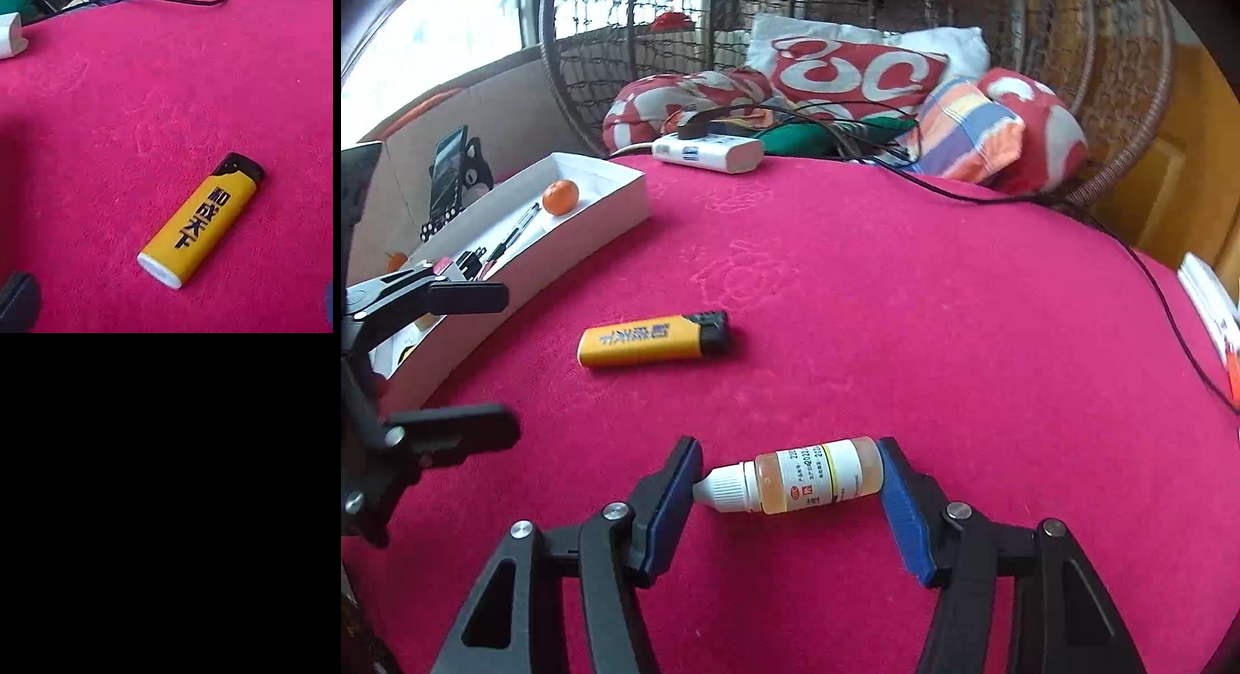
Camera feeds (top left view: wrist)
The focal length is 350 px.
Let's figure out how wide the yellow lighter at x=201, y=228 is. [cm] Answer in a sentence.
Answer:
Side to side, the width of the yellow lighter at x=201, y=228 is about 2.4 cm.
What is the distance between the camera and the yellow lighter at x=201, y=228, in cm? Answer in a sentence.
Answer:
The camera is separated from the yellow lighter at x=201, y=228 by 15.5 cm.
